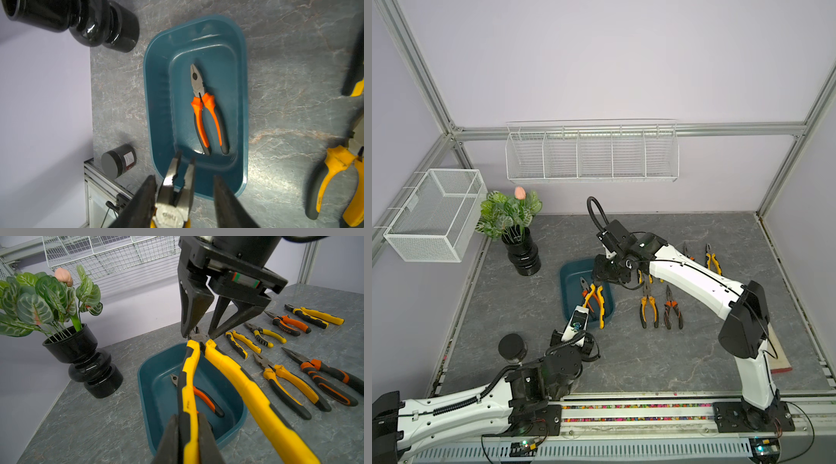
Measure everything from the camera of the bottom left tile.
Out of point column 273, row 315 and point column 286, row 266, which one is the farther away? Point column 286, row 266 is deeper.
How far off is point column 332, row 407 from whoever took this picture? Its depth is about 224 millimeters.
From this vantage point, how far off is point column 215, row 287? Point column 215, row 287 sits about 112 millimeters away.
